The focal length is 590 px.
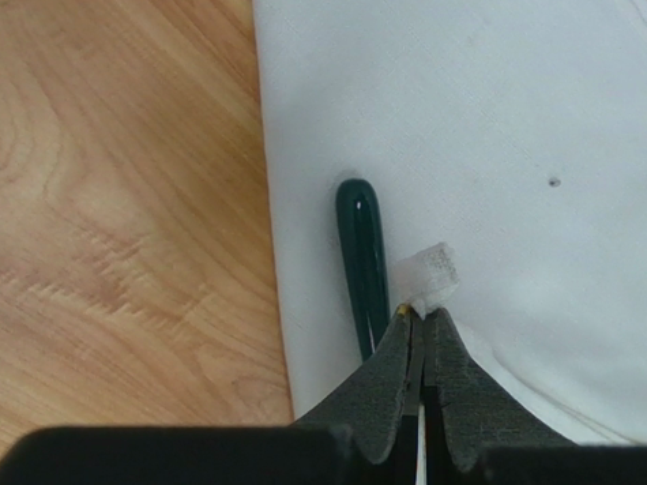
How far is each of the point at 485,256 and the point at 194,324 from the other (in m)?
0.117

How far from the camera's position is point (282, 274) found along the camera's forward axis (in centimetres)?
22.0

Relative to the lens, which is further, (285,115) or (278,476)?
(285,115)

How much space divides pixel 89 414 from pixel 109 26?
5.02 inches

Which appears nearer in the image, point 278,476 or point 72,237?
point 278,476

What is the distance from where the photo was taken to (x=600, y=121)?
0.808 ft

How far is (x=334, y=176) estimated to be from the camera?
221 millimetres

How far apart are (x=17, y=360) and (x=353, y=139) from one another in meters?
0.133

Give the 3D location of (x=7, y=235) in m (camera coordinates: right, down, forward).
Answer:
(-0.096, -0.002, 0.201)

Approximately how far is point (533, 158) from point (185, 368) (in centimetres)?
16.0

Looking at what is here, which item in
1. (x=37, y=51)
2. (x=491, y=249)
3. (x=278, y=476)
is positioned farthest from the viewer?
(x=491, y=249)

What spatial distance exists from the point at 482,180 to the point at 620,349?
0.113 m

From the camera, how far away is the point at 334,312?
0.741ft

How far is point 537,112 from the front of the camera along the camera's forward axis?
0.781ft

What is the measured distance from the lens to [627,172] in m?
0.253

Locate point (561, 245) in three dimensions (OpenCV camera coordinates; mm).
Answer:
(106, 2, 249)

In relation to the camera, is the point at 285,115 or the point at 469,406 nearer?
the point at 469,406

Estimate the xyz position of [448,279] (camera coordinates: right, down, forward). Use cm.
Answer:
(3.0, 0.9, 13.7)

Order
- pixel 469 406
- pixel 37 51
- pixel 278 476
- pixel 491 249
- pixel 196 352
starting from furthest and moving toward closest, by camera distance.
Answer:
pixel 491 249 > pixel 196 352 > pixel 37 51 > pixel 469 406 > pixel 278 476

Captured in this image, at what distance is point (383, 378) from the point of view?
0.314ft

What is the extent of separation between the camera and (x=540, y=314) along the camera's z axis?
250mm

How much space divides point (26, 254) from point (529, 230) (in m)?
0.185

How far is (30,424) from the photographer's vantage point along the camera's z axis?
209 mm
